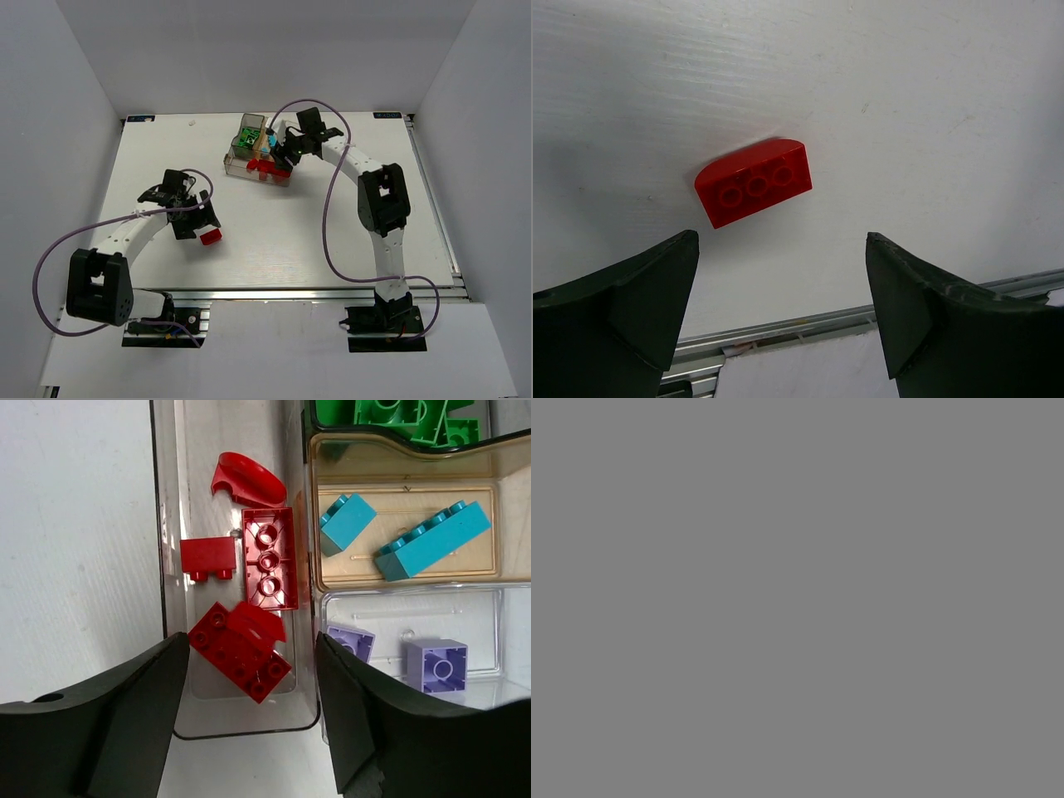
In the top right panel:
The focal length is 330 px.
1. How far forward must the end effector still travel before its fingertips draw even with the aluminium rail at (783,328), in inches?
Roughly 0.9 in.
